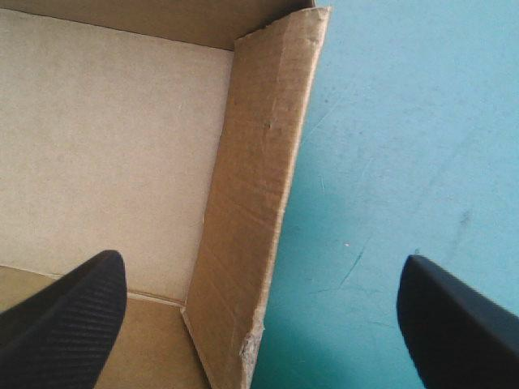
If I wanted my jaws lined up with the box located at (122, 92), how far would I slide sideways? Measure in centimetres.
Left by 9.3 cm

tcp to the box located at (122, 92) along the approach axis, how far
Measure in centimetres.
16.7 cm

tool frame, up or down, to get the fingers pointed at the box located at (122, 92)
Up

